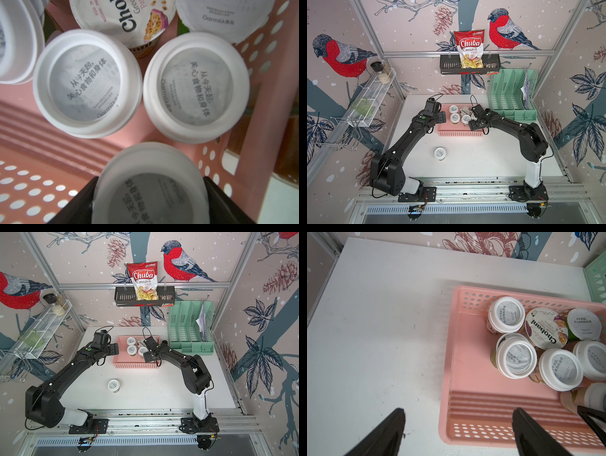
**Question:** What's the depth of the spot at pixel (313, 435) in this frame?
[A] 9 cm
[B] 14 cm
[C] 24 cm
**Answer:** C

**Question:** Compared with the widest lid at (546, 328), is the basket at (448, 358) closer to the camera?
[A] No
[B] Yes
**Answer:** B

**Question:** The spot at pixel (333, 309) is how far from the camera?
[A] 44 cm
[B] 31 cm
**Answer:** B

